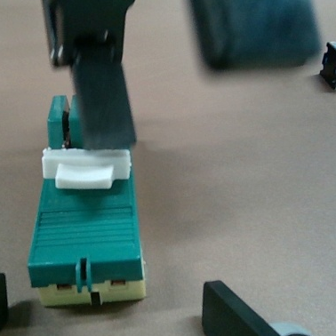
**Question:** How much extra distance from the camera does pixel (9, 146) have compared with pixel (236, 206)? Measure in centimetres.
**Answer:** Roughly 3.7cm

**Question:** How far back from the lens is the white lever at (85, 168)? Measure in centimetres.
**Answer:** Roughly 14.2cm

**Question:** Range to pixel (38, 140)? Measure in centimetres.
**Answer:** Roughly 23.3cm

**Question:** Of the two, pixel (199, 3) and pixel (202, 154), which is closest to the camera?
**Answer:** Pixel (199, 3)

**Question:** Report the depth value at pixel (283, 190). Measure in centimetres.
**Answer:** Roughly 20.1cm

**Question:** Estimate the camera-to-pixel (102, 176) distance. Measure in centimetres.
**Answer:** Roughly 13.9cm

